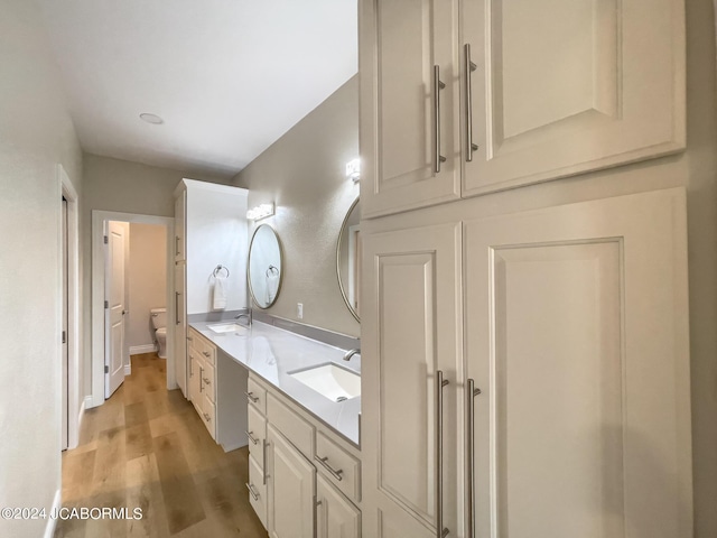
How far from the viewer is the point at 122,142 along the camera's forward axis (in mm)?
2961

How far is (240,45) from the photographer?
1.68 meters

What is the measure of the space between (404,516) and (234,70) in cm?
233

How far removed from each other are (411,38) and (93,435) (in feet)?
12.1

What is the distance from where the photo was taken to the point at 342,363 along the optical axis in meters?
1.78

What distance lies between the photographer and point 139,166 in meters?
3.54

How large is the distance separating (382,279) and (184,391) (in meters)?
3.48

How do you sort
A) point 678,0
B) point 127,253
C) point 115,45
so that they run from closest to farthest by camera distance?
point 678,0 < point 115,45 < point 127,253

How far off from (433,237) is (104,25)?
80.4 inches

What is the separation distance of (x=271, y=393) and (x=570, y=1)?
1.59 metres

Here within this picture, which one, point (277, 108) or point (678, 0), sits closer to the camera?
point (678, 0)

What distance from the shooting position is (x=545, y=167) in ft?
1.71

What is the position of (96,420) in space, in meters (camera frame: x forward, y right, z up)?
(2.90, -2.49, -1.44)

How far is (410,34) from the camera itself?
0.75 meters

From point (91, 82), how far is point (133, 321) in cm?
437

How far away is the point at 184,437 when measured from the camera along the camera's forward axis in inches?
103

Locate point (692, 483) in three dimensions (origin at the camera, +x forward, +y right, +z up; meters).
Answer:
(0.39, 0.43, -0.28)

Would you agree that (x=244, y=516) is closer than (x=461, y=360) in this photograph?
No

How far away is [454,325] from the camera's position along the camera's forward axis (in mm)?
654

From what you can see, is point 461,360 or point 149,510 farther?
point 149,510

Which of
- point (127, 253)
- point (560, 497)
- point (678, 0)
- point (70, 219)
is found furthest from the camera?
point (127, 253)

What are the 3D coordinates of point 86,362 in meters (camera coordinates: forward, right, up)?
(3.18, -2.83, -0.97)

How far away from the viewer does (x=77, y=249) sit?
273 centimetres
